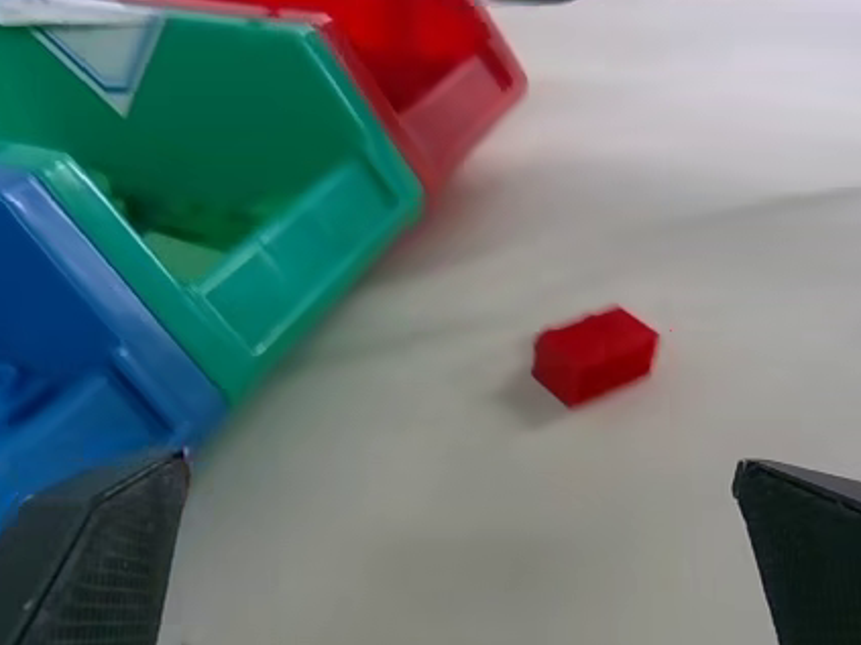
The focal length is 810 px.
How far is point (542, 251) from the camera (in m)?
0.296
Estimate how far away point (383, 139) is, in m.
0.248
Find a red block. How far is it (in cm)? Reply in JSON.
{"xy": [593, 357], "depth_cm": 22.7}
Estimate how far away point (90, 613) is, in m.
0.070
